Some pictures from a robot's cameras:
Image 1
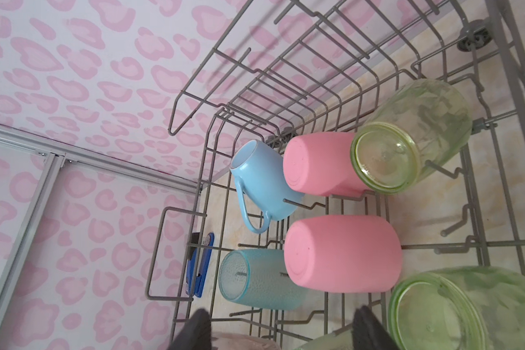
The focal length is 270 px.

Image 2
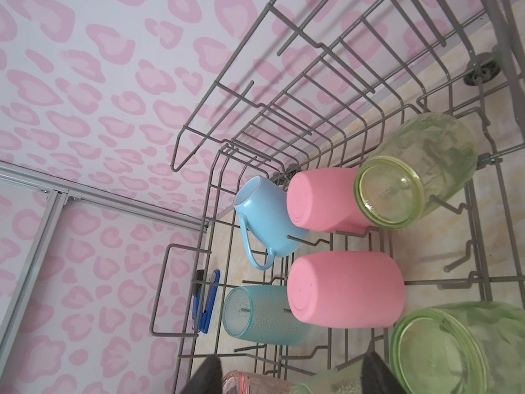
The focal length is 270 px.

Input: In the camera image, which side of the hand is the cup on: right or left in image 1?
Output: Right.
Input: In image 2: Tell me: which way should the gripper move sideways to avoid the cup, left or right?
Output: Left.
